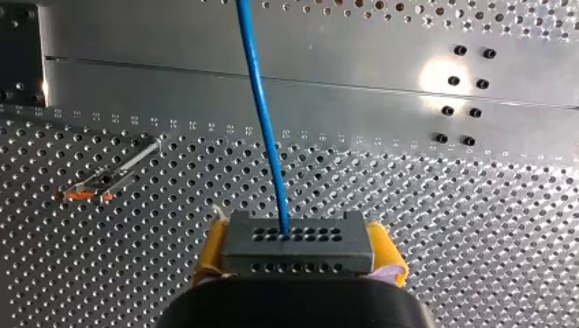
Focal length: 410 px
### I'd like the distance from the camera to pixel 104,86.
About 42.5 cm

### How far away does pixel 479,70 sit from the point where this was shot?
About 42.3 cm

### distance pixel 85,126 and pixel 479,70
About 41.5 cm

